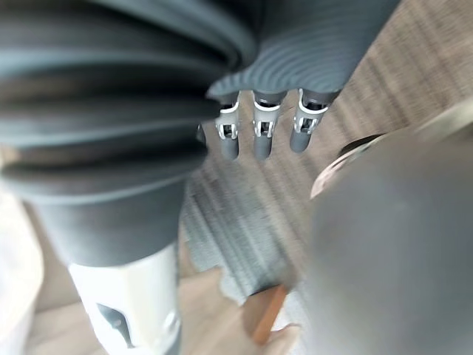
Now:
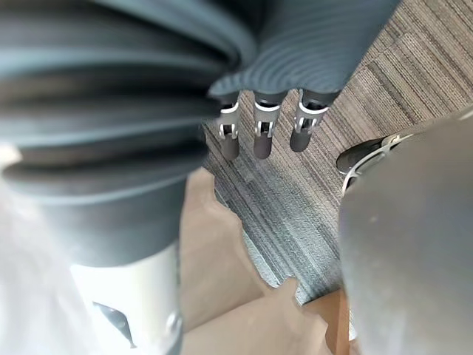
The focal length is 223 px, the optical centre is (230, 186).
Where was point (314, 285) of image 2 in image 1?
[260, 279]
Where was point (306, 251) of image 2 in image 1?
[256, 248]
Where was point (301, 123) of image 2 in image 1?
on the gripper
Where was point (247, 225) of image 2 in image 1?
[208, 220]
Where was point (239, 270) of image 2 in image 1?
hidden
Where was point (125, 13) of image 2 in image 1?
on the gripper
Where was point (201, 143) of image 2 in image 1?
on the gripper
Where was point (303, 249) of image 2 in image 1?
[253, 246]
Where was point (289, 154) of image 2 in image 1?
[248, 160]
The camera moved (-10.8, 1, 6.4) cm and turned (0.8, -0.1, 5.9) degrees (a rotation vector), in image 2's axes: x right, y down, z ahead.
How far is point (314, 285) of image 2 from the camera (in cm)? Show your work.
Same point in image 1: (260, 279)
Lens distortion: small
Without the rotation = (260, 279) rotated by (-0.8, 0.1, -5.9) degrees = (270, 279)
Shift in x = 270 - 314 = -44 px
Pixels from centre = 270 - 230 = 40 px
Depth = (focal length * move right - pixels from centre * move ahead) / shift = (223 * (-10.8) - 40 * 6.4) / (-44) = (-2408.4 - 256) / (-44) = -2664.4 / (-44) = 60.6 cm
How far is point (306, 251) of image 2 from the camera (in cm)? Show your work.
Same point in image 1: (256, 248)
Lens distortion: small
Without the rotation = (256, 248) rotated by (-0.8, 0.1, -5.9) degrees = (263, 248)
Shift in x = 263 - 306 = -43 px
Pixels from centre = 263 - 230 = 33 px
Depth = (focal length * move right - pixels from centre * move ahead) / shift = (223 * (-10.8) - 33 * 6.4) / (-43) = (-2408.4 - 211.2) / (-43) = -2619.6 / (-43) = 60.9 cm
